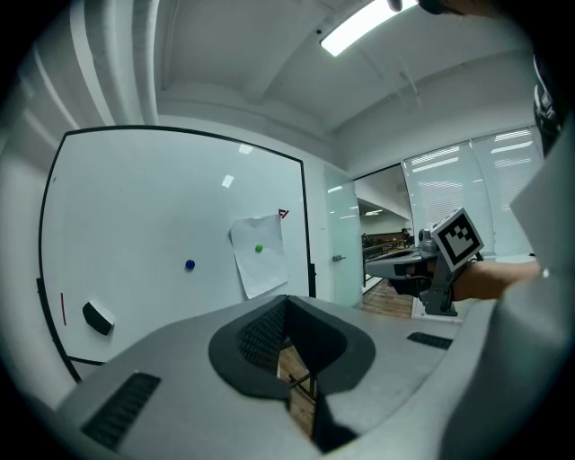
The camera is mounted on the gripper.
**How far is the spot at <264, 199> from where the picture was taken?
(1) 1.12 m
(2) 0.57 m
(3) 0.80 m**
(2) 0.57 m

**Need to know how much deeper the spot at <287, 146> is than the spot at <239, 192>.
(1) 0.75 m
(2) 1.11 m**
(2) 1.11 m

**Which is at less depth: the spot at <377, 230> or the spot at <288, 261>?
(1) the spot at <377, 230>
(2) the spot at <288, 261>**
(2) the spot at <288, 261>

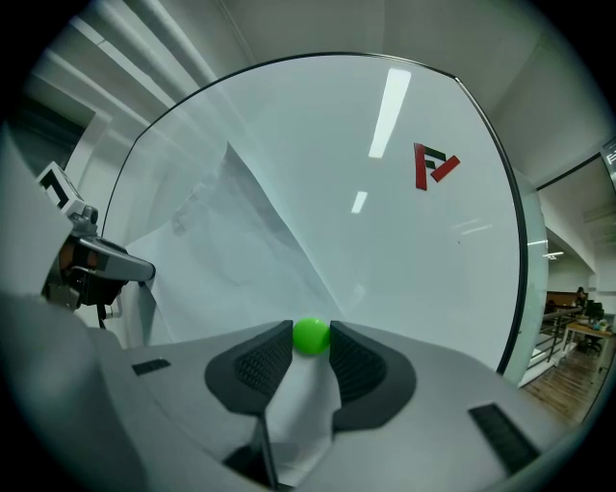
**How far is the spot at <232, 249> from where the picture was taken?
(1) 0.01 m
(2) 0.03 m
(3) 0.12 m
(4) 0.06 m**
(3) 0.12 m

